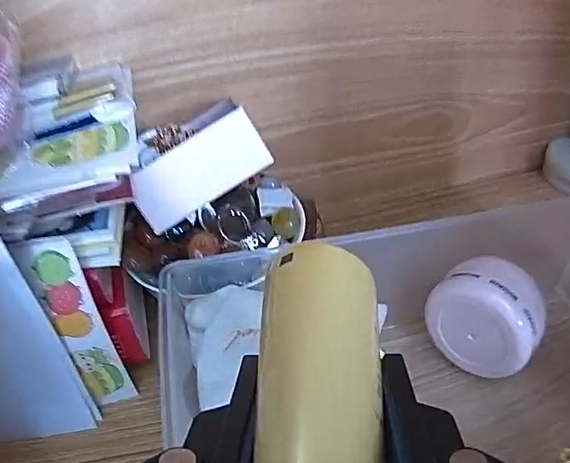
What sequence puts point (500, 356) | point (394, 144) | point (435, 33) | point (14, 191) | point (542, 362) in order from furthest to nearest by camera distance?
point (394, 144), point (435, 33), point (542, 362), point (500, 356), point (14, 191)

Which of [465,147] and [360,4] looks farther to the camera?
[465,147]

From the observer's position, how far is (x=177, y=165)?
23.3 cm

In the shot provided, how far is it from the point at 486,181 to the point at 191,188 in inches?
10.53

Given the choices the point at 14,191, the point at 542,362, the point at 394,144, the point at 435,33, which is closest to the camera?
the point at 14,191

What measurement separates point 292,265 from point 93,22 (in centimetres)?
21.3

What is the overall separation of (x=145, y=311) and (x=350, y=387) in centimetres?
21.0

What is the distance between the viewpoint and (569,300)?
0.901 feet

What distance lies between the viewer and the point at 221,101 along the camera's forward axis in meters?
0.293

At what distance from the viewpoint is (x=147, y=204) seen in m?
0.237

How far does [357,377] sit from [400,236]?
0.148 m

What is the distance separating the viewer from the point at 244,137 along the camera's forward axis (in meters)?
0.235

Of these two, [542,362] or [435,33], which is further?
[435,33]

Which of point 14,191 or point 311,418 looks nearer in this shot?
point 311,418

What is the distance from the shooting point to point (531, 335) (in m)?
0.202

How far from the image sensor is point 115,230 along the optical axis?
0.683 ft

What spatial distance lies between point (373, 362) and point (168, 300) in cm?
12.8

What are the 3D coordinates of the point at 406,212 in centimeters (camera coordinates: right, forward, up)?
(9.3, 36.4, 1.5)

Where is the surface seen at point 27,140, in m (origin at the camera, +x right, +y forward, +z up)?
(-0.115, 0.191, 0.041)

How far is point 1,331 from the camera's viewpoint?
0.622 ft

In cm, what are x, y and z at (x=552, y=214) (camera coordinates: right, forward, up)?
(15.0, 24.3, 1.1)

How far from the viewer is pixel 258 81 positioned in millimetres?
293

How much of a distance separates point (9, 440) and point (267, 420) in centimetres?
22.7
